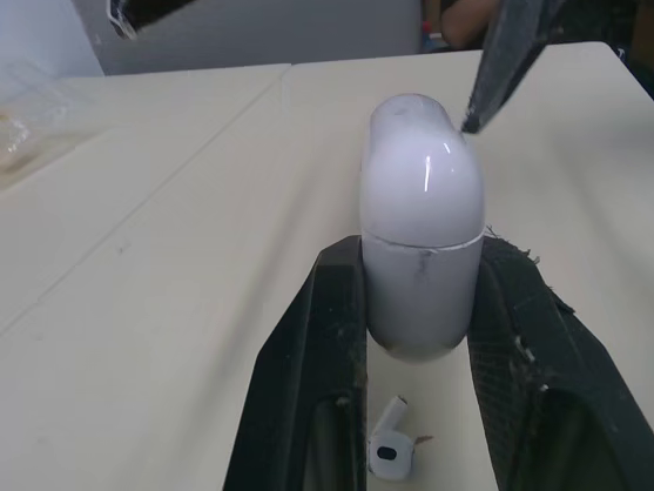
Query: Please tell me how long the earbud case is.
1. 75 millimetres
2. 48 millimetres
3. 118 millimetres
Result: 2.
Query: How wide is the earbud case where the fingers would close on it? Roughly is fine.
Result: 20 millimetres
